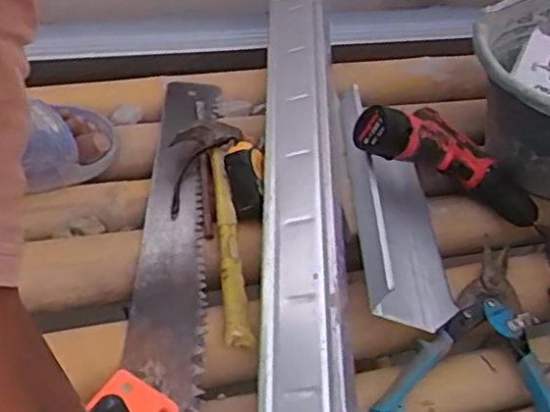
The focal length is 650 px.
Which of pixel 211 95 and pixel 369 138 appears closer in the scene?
pixel 369 138

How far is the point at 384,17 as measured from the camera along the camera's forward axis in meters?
1.086

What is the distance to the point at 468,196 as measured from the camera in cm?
76.1

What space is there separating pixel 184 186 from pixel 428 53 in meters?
0.489

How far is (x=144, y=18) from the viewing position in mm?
1055

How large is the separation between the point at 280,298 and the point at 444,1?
28.65 inches

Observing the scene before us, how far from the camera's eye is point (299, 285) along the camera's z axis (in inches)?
23.83

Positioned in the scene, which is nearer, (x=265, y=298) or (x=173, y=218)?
(x=265, y=298)

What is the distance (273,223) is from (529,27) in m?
0.438

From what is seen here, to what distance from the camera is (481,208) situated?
0.748m

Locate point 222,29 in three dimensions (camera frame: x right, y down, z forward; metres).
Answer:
(-0.084, -0.281, 1.037)

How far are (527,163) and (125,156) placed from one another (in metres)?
0.474

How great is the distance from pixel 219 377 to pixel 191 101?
13.65 inches

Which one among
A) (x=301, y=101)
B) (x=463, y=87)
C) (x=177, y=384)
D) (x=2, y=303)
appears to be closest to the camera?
(x=2, y=303)

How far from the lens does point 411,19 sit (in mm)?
1075

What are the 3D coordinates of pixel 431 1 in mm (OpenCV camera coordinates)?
(263, -344, 1082)

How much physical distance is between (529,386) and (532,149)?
0.896ft

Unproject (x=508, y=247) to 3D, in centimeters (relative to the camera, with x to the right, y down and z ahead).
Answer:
(28.1, 5.0, 77.4)

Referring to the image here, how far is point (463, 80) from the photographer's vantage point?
889 millimetres

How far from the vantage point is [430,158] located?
0.725 meters

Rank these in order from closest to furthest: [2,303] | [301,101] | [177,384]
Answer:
[2,303] → [177,384] → [301,101]

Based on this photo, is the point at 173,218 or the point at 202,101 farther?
the point at 202,101

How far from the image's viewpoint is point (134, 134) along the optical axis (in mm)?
764
